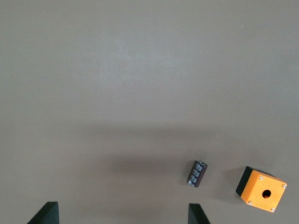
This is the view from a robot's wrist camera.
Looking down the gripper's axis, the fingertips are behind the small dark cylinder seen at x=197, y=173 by thirty-seven centimetres.
